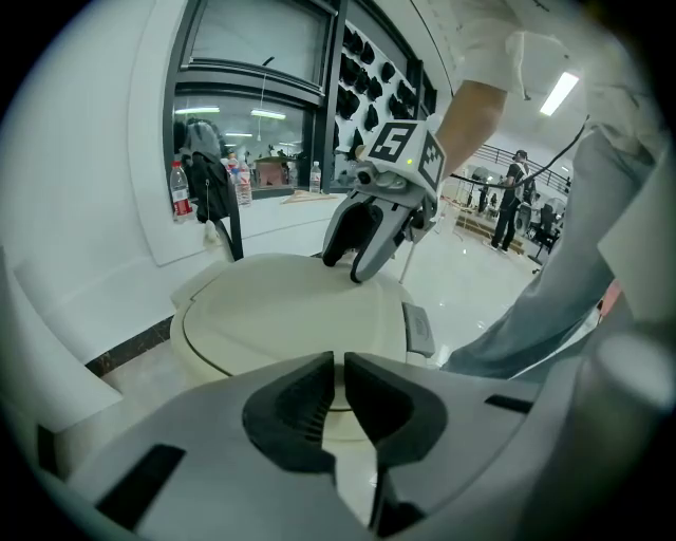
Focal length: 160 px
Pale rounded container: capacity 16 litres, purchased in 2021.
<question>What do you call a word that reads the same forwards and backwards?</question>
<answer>A palindrome</answer>
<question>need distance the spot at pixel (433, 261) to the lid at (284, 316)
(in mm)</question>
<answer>1645</answer>
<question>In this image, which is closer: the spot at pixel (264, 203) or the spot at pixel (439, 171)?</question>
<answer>spot at pixel (439, 171)</answer>
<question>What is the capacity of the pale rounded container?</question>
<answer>The pale rounded container has a capacity of 16 litres.</answer>
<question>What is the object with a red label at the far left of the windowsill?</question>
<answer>A plastic bottle</answer>
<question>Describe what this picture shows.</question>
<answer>A fisheye view from a gripper shows a second gripper with a marker cube touching the top of a pale rounded container, with a window, bottles and a person standing in the background.</answer>
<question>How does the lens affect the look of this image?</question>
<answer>Fisheye distortion with dark corners</answer>
